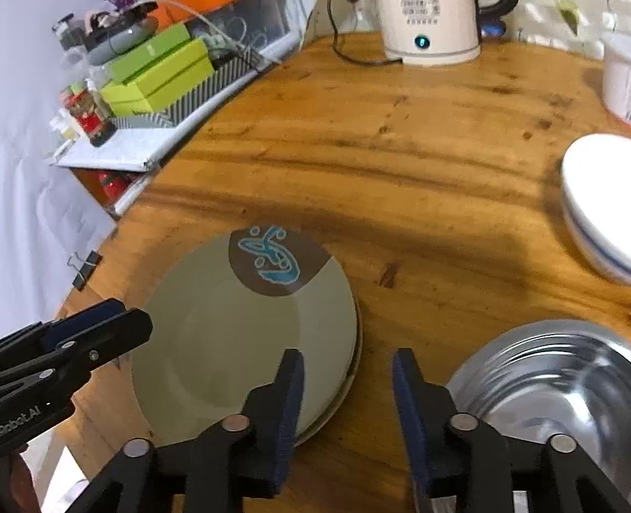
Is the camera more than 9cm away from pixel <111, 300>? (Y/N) Y.
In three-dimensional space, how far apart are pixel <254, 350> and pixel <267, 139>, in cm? 25.4cm.
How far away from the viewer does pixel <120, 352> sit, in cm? 14.4cm.
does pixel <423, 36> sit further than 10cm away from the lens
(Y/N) Y.
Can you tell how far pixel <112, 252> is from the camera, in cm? 33.4cm.
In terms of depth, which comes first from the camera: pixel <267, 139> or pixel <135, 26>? Pixel <267, 139>.
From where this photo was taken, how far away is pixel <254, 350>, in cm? 18.7cm.
